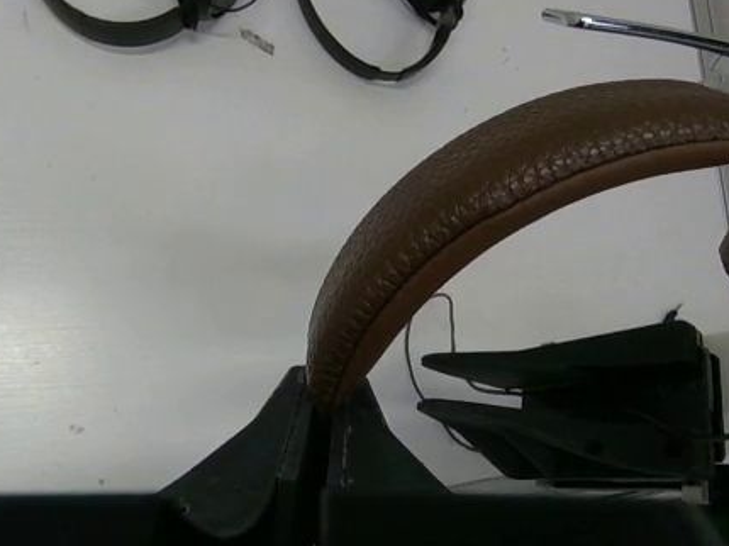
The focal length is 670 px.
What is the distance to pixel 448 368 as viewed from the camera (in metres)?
0.33

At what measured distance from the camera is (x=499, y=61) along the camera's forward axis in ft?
2.21

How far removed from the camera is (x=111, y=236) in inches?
18.90

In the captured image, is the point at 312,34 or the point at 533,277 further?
the point at 533,277

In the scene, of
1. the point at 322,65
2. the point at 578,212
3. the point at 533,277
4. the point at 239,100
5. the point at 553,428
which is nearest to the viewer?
the point at 553,428

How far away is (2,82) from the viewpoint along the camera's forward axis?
0.47m

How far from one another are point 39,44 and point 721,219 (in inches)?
28.43

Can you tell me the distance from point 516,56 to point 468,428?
0.48 m

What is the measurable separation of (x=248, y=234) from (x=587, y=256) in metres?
0.35

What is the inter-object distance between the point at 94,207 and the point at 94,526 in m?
0.48

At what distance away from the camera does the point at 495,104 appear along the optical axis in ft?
2.17

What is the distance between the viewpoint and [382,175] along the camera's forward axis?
0.59 meters

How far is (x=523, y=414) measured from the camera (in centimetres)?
30.4

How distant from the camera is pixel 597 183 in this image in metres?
0.10

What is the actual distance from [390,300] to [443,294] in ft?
1.62

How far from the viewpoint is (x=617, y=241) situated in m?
0.70

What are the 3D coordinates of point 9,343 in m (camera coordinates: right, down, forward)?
(-0.238, 0.047, 0.438)

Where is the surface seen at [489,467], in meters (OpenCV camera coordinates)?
(0.110, 0.171, 0.580)

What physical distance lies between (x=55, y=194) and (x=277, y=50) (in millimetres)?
219

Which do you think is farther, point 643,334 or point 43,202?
point 43,202

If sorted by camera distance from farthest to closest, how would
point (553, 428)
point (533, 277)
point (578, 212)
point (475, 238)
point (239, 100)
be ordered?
point (578, 212) → point (533, 277) → point (239, 100) → point (553, 428) → point (475, 238)

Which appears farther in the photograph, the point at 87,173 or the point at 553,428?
the point at 87,173

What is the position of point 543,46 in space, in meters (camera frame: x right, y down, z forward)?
(0.185, -0.234, 0.703)
